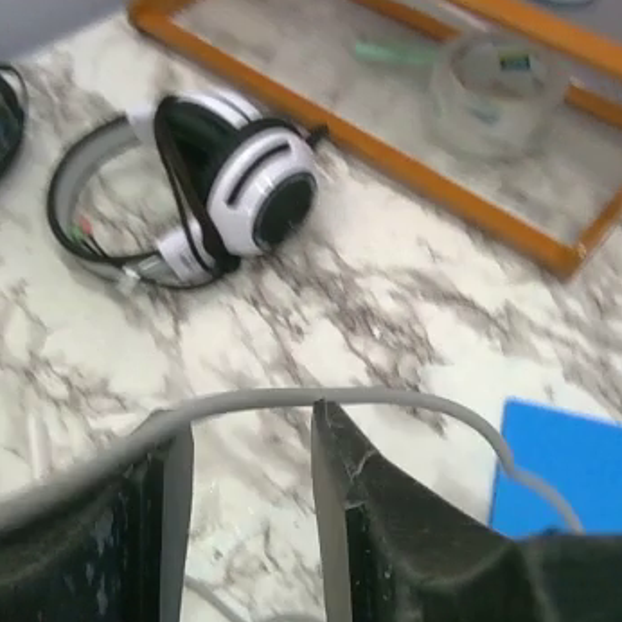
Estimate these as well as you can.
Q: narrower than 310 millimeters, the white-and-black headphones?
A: Yes.
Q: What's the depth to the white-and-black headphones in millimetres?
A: 487 millimeters.
